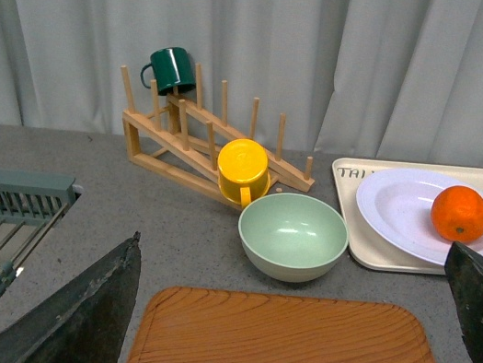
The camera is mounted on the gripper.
1. Is the orange's width under 5 centimetres? Answer yes or no.
No.
2. Can you tell me which is farther away, the wooden rack or the orange?
The wooden rack.
3. Give me the direct distance from the wooden rack near column 181, row 143 to the orange near column 460, row 212. Give it in cm. Round it.
42 centimetres.
